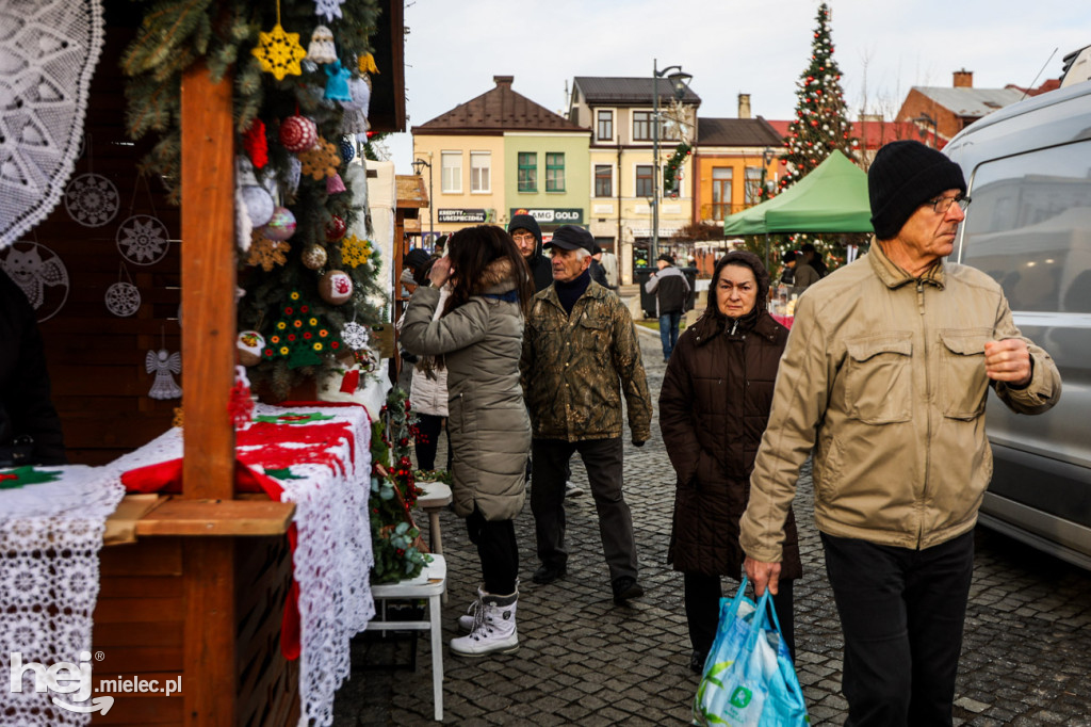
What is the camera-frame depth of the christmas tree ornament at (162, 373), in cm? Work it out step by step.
Opposite edges: (164, 348), (164, 399)
True size across the line of sight ~ 25.1 cm
Apparent size = 399 - 348 = 51 px
Focal length ~ 980 px
Depth = focal length * true size / apparent size = 980 * 25.1 / 51 = 482.3 cm
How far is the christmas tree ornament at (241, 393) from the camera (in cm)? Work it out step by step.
Opposite edges: (240, 364), (240, 429)
True size across the line of sight ~ 16.3 cm
Apparent size = 429 - 364 = 65 px
Depth = focal length * true size / apparent size = 980 * 16.3 / 65 = 245.8 cm
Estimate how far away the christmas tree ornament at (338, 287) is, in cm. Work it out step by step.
Opposite edges: (335, 269), (335, 305)
True size across the line of sight ~ 13.2 cm
Apparent size = 305 - 269 = 36 px
Depth = focal length * true size / apparent size = 980 * 13.2 / 36 = 359.3 cm
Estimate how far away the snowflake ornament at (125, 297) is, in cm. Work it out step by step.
Opposite edges: (104, 299), (141, 299)
True size across the line of sight ~ 17.9 cm
Apparent size = 141 - 104 = 37 px
Depth = focal length * true size / apparent size = 980 * 17.9 / 37 = 474.1 cm
